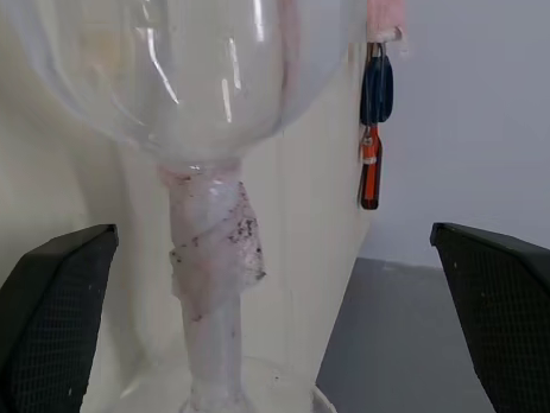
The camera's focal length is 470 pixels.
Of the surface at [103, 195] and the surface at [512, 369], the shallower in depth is the surface at [512, 369].
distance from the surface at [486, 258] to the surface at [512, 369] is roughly 0.02 meters
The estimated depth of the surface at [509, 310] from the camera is 0.08 meters.
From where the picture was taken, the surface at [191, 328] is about 0.10 meters away.
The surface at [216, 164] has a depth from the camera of 0.09 meters.
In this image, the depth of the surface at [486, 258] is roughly 0.09 meters.
